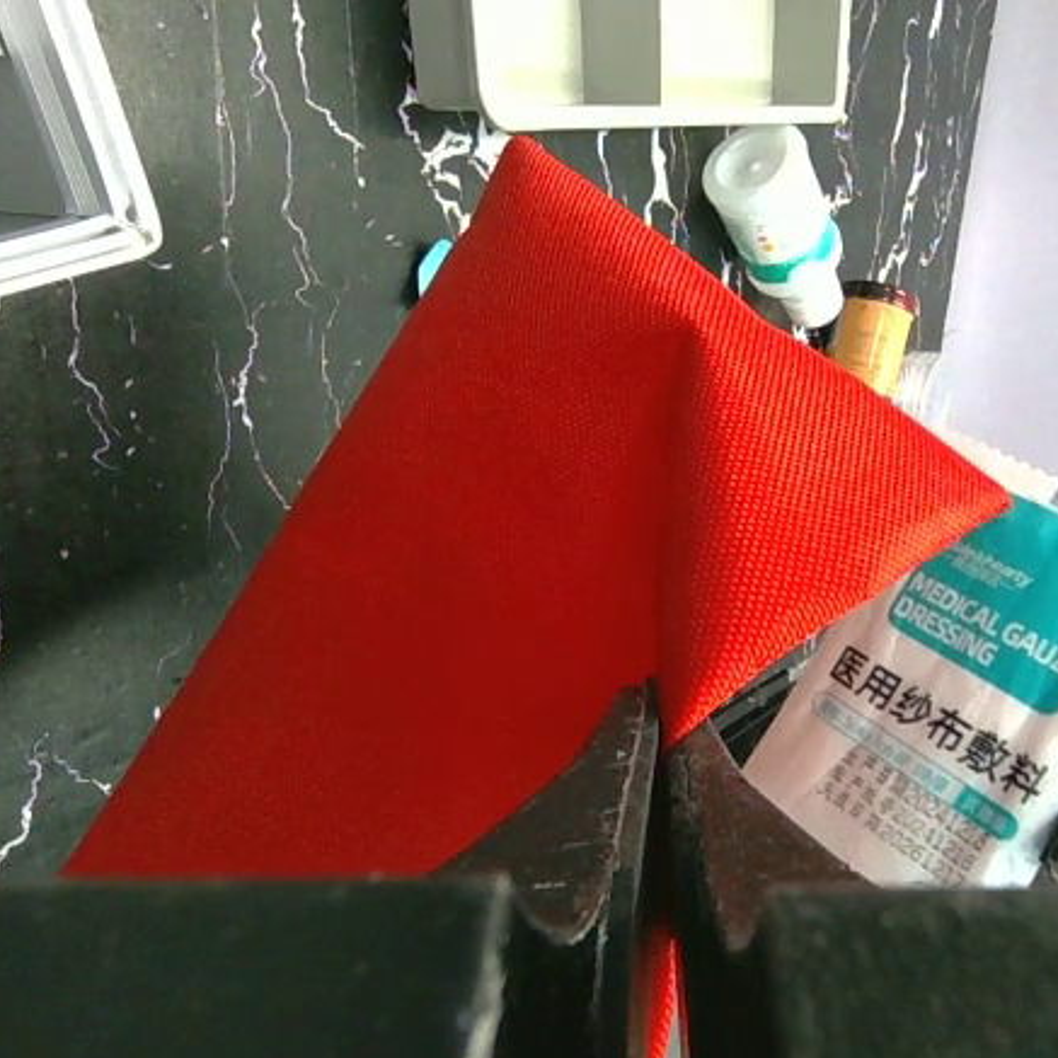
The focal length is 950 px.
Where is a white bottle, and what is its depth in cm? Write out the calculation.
Position in the image: (763, 182)
Edge pixels: (735, 244), (829, 211)
Span in pixels = sqrt((829 - 735)^2 + (244 - 211)^2) = 100 px
Real span ≈ 4.3 cm
Depth = focal length * real span / span in pixels = 950 * 4.3 / 100 = 40.9 cm
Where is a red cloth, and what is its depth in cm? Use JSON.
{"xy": [596, 483], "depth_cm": 15.5}
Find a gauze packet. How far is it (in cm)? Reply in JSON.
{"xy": [976, 700], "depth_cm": 15.9}
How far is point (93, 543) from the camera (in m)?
0.233
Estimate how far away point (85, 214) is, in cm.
11.2
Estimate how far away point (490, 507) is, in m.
0.161
